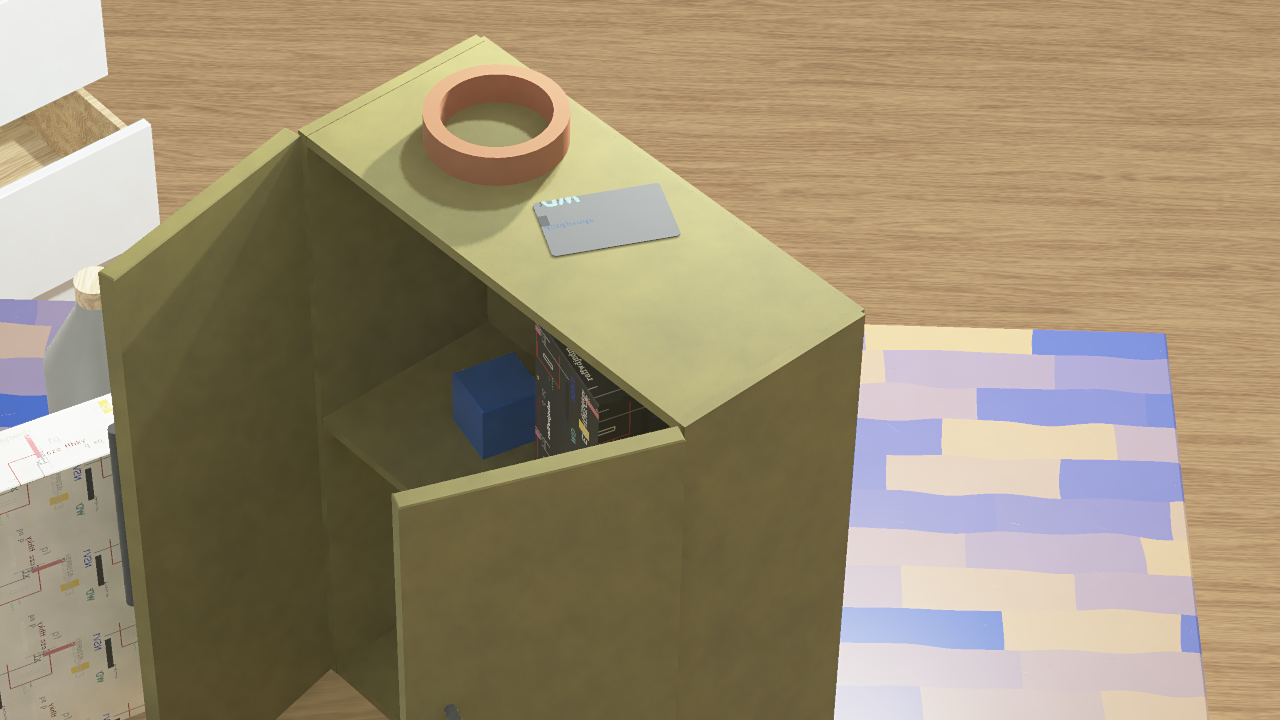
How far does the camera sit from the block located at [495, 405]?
Around 2.63 m.
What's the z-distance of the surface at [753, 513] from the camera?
Approximately 2.43 m.
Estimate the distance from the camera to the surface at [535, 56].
It's roughly 4.76 m from the lens.
